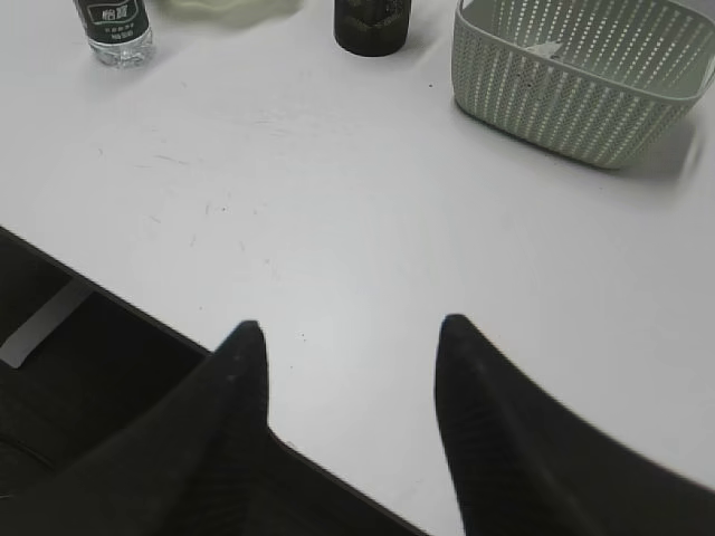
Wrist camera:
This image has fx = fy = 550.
the basket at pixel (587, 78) lateral offset from the gripper axis - 17.6 centimetres right.
approach-axis distance from the jaw tips to the basket - 31.6 centimetres.
